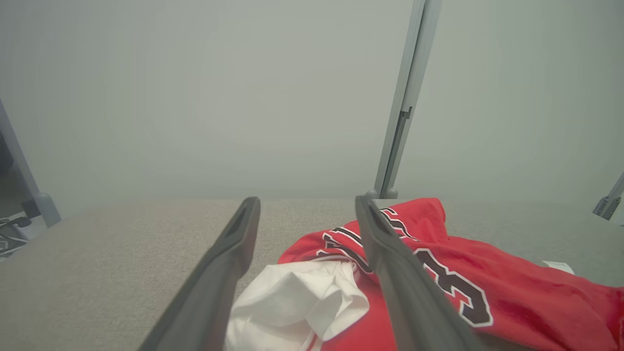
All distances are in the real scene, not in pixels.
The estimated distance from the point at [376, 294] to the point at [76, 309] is 280 millimeters.
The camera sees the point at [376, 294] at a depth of 204 millimeters.
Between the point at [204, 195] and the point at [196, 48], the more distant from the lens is the point at [204, 195].
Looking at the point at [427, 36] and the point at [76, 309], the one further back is the point at [427, 36].
